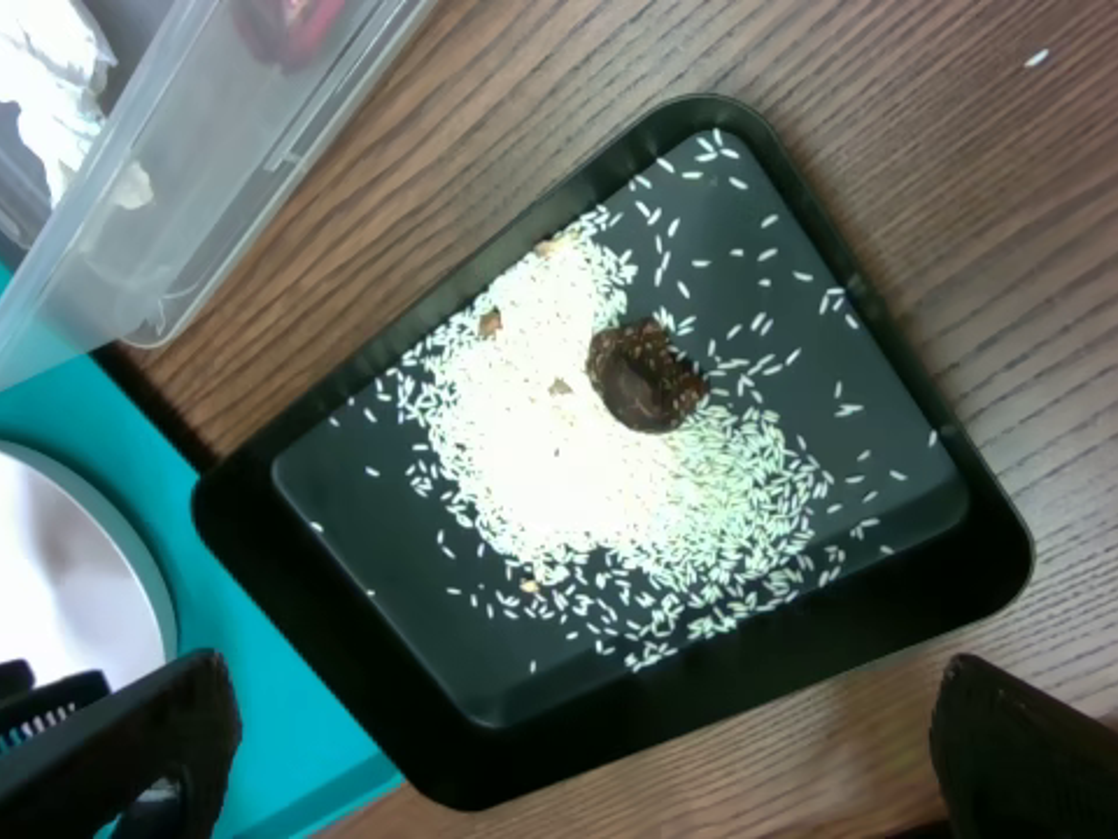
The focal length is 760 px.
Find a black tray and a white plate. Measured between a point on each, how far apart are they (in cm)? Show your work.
Black tray: at (485, 725), depth ≈ 36.1 cm
White plate: at (10, 560), depth ≈ 40.7 cm
Gap in the image plane ≈ 27.4 cm
Depth gap = 40.7 - 36.1 = 4.6 cm
Total distance = √(gap in the image plane² + depth gap²) = √(27.4² + 4.6²) = 27.8 cm
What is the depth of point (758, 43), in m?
0.23
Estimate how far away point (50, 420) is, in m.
0.37
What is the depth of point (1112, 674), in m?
0.28
